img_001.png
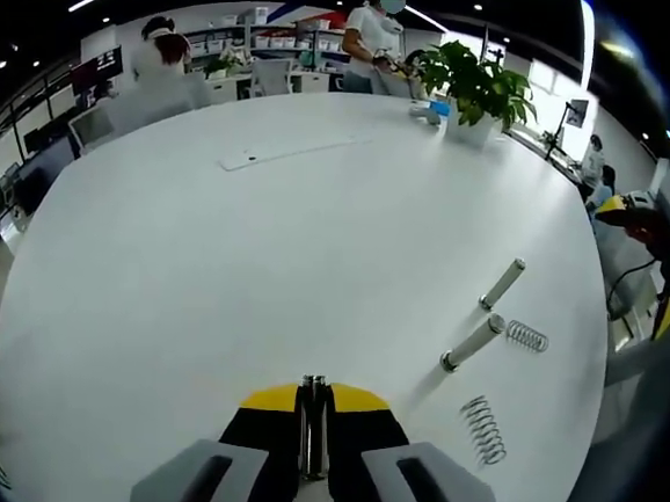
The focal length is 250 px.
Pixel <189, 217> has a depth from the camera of 232mm.
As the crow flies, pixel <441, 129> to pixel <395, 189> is 590mm.
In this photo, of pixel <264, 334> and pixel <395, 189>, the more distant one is pixel <395, 189>.
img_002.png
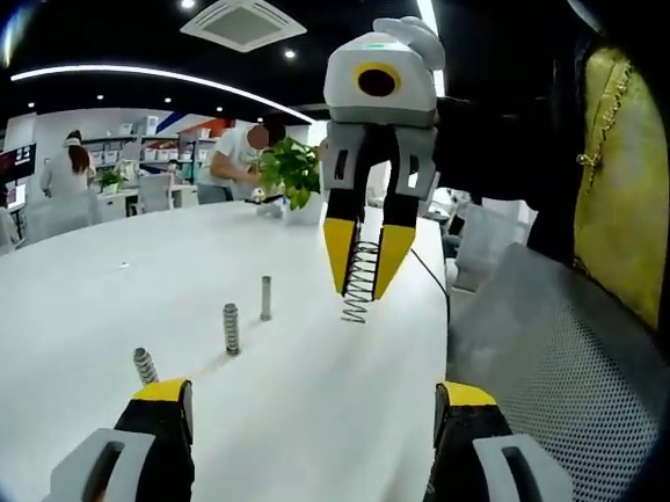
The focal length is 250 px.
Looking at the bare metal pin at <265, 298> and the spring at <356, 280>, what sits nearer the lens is the spring.
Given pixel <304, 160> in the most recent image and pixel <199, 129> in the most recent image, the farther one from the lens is pixel <199, 129> in the most recent image.
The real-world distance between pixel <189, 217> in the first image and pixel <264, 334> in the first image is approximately 166mm.
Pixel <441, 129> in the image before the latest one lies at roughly 708mm from the camera.
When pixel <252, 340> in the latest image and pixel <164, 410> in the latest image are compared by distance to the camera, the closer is pixel <164, 410> in the latest image.
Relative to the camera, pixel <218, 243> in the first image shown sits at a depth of 208mm.
